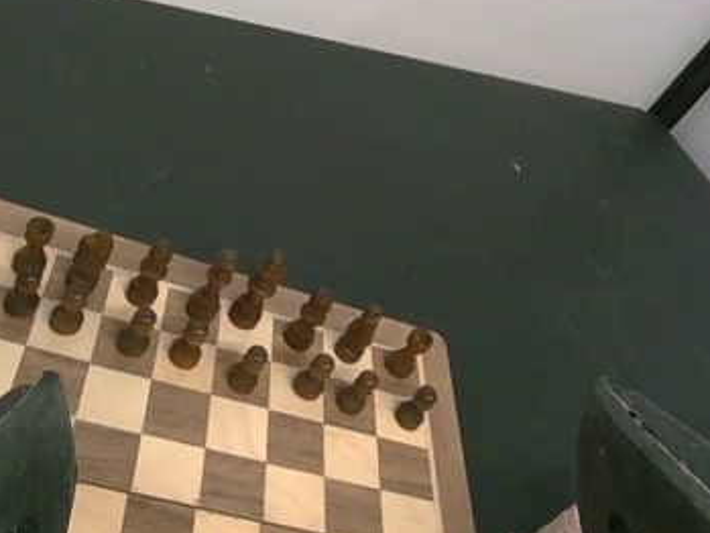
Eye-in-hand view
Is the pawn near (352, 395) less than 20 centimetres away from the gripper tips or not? no
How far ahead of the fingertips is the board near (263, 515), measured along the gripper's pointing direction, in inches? 7.2
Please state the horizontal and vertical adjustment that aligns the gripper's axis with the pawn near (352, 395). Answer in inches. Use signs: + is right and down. 0.5, 8.7
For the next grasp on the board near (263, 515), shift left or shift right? left
